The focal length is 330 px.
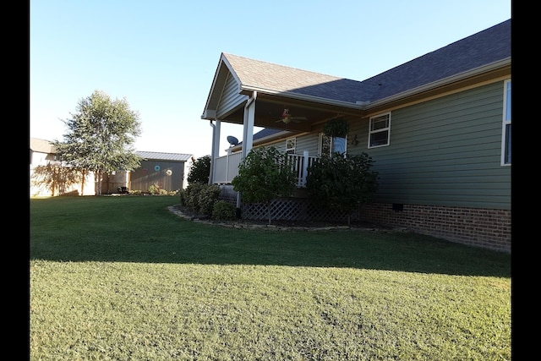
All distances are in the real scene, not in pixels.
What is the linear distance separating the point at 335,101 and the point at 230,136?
15.4 feet

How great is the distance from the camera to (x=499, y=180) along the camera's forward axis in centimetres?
655

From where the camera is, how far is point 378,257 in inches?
212

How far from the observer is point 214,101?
1205 cm

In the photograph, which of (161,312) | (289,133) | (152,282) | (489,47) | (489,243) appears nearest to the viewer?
(161,312)

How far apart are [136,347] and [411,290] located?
2938 mm

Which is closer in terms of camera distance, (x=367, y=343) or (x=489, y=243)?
(x=367, y=343)

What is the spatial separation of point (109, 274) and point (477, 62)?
8052 mm

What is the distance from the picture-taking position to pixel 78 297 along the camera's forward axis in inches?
128

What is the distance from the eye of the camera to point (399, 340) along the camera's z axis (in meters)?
2.61

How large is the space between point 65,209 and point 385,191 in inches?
421

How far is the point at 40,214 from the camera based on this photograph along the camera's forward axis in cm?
1005

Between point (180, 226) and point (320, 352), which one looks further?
point (180, 226)

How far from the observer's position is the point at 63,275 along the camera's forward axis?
390cm

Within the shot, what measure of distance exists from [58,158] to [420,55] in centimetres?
2082

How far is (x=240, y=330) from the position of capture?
2.69 metres

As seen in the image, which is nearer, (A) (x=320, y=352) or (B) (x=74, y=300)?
(A) (x=320, y=352)

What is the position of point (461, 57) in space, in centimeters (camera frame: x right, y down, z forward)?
(490, -314, 843)

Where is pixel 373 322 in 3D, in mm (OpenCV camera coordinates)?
(907, 1254, 2908)

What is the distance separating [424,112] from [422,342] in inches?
279

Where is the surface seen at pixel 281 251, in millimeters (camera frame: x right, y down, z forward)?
(176, 1183, 5488)

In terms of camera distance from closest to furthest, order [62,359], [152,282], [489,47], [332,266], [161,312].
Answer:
[62,359], [161,312], [152,282], [332,266], [489,47]

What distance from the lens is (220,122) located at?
1228cm
